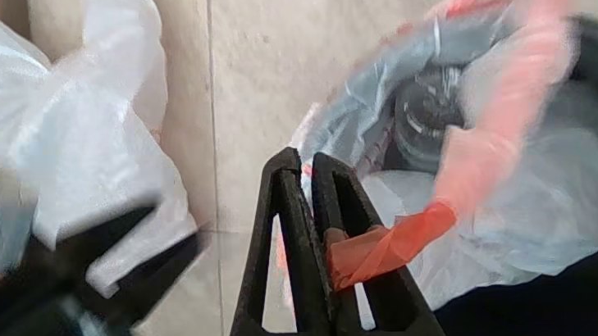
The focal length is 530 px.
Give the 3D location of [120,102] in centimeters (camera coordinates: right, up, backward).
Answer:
(-18.9, 6.9, -54.7)

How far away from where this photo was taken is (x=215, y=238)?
0.700m

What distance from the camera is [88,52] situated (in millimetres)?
583

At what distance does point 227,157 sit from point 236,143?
0.024 m

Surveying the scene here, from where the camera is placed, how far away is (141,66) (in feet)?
1.868

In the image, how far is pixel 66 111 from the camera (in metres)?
0.573

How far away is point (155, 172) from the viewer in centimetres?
58.1

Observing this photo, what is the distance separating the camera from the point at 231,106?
2.160ft

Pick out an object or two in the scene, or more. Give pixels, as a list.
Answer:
- orange-pink drawstring band (504,98)
- clear bottle (430,114)

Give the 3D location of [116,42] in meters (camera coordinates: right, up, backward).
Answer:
(-0.201, 0.137, -0.569)

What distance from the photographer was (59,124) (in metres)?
0.579

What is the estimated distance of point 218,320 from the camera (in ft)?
2.384
